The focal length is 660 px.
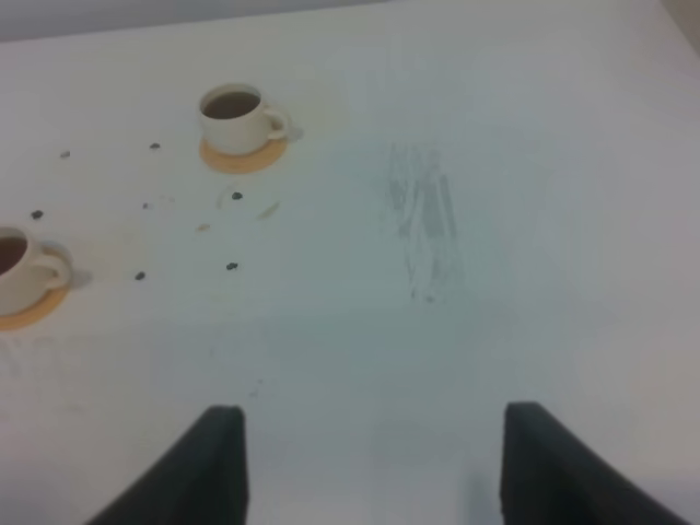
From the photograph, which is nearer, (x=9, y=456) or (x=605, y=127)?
(x=9, y=456)

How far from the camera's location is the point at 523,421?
0.107 meters

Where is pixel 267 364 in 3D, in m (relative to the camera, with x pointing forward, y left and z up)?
(0.420, 0.054, -0.063)

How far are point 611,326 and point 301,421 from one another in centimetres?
20.0

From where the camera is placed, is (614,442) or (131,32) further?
(131,32)

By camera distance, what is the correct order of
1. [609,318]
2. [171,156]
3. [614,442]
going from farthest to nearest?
[171,156] → [609,318] → [614,442]

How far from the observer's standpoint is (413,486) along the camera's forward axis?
1.185ft

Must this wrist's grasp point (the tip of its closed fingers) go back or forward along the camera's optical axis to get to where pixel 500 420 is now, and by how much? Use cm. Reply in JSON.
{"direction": "forward", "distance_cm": 26.2}

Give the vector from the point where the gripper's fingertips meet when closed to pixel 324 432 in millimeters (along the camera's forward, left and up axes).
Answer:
(266, 19, -68)

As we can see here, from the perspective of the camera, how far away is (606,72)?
58.7cm

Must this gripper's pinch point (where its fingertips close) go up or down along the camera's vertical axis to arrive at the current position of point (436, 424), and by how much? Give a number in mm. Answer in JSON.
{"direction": "down", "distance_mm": 62}

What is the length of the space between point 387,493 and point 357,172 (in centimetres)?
26.2

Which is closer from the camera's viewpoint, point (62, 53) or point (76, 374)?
point (76, 374)

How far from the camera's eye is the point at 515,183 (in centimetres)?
50.8

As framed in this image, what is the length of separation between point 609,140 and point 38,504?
18.48 inches

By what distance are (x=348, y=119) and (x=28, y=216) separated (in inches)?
10.60

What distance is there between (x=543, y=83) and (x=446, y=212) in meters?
0.179

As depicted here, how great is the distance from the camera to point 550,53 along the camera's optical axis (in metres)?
0.613

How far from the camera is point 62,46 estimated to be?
2.261 feet

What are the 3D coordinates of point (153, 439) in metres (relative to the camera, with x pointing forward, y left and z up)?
(0.394, 0.117, -0.102)

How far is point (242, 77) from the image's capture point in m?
0.630

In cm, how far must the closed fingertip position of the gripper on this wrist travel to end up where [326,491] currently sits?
26.1

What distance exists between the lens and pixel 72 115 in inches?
24.03

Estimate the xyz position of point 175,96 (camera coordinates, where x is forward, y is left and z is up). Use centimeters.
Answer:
(61.8, 16.3, 15.5)

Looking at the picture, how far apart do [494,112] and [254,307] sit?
0.888 feet

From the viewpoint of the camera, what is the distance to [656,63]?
59.0cm

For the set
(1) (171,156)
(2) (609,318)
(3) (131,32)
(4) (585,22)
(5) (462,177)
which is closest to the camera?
(2) (609,318)
